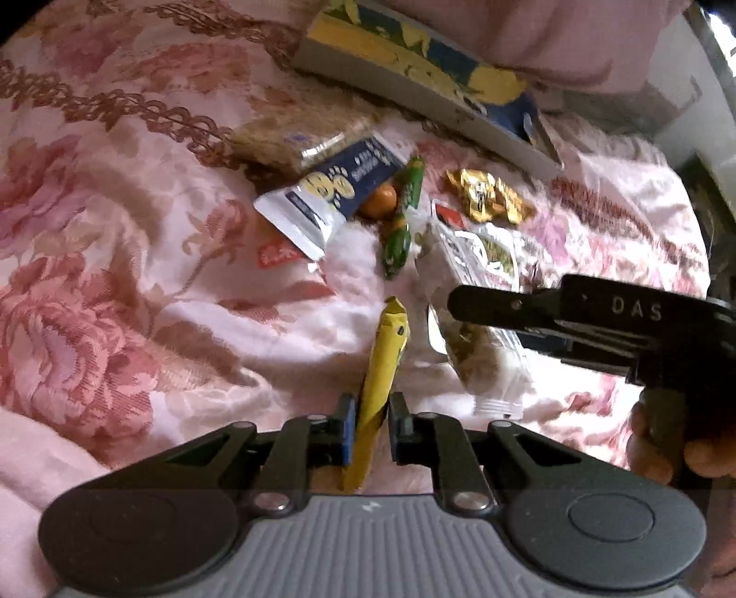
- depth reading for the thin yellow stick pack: 13.7 cm
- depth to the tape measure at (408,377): not in frame
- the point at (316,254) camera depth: 17.1 cm
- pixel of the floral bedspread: (115,230)
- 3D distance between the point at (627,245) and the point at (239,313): 56.9 cm
